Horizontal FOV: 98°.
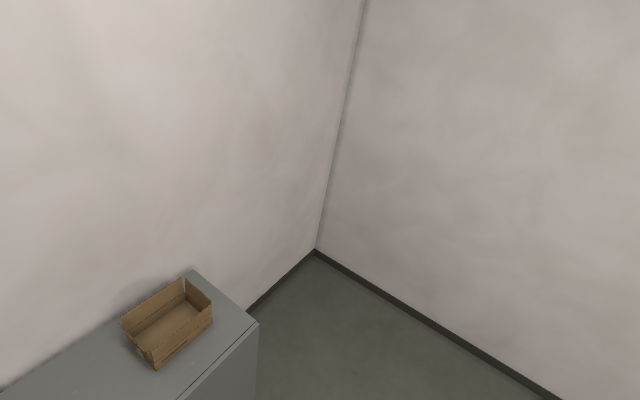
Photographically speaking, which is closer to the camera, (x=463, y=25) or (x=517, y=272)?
(x=463, y=25)

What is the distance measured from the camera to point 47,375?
881 millimetres

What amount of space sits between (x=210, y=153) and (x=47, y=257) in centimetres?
57.4

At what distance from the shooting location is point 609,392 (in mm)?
1622

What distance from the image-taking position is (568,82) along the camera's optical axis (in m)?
1.212

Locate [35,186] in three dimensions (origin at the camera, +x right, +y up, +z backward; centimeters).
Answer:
(-70.4, 3.3, -69.6)

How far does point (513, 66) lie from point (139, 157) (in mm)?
1584

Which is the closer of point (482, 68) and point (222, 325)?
point (222, 325)

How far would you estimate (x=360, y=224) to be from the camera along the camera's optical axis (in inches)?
84.99

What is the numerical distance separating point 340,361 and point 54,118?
1.885m

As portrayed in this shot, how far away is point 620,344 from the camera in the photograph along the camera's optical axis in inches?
58.83

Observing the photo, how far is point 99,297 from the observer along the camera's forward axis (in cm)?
97.5

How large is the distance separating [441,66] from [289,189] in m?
1.065

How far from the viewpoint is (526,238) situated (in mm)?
1546

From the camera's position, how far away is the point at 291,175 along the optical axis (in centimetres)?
168.6

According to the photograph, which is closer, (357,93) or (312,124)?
(312,124)

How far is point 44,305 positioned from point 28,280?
11.3cm

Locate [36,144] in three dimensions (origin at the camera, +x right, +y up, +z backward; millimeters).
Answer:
(-669, 131, -664)

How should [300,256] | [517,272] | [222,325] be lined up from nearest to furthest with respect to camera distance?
1. [222,325]
2. [517,272]
3. [300,256]

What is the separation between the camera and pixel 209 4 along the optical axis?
85.5cm

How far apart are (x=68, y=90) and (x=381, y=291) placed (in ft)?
7.259

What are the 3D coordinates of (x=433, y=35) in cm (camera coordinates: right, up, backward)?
(57.1, 82.8, -141.7)

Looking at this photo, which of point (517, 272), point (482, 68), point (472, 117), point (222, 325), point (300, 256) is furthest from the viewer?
point (300, 256)
